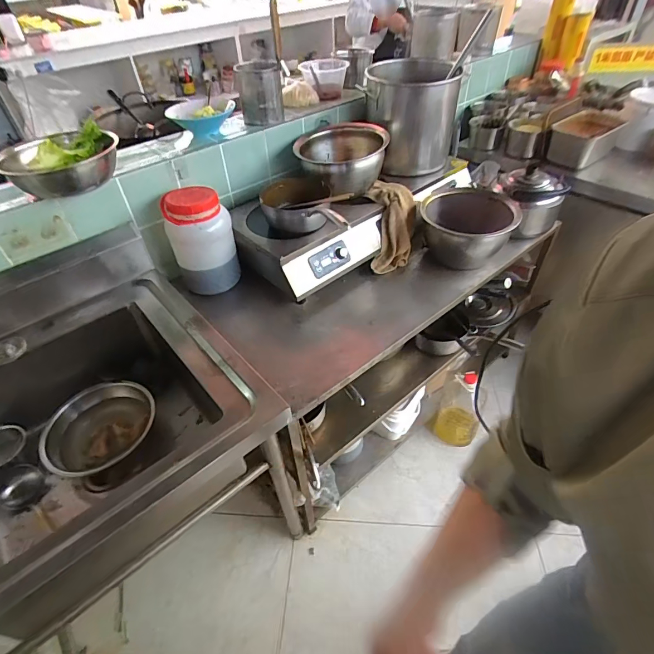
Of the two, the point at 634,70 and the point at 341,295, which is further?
the point at 634,70

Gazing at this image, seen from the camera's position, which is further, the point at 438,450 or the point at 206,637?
the point at 438,450

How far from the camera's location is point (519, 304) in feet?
4.849

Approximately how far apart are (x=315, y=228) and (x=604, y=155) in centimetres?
103.8

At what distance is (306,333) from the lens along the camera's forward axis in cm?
106.2

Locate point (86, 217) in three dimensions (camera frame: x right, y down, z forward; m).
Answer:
(-0.603, -0.274, 1.000)

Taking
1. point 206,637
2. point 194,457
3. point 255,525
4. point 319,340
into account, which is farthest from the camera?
point 255,525

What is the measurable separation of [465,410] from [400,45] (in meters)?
1.736

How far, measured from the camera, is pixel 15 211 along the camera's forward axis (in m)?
0.890

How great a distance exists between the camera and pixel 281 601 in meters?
1.215

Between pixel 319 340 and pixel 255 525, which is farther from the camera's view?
pixel 255 525

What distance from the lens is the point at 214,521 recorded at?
1378 millimetres

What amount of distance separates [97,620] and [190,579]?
26.2cm

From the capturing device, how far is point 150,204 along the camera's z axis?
1.085 m

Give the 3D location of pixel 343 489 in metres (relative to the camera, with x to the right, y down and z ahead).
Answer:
(0.057, 0.565, 1.391)

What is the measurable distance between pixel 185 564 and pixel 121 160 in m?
1.223

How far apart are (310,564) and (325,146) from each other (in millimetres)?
1341

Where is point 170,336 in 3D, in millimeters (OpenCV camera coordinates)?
(-379, 24, 965)

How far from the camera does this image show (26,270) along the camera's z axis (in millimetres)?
999

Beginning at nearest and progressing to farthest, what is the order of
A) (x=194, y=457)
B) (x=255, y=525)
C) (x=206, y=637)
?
(x=194, y=457) → (x=206, y=637) → (x=255, y=525)

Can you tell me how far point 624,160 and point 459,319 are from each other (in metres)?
0.759

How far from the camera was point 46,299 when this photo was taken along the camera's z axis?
1.094 m

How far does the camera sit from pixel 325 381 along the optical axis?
3.080ft
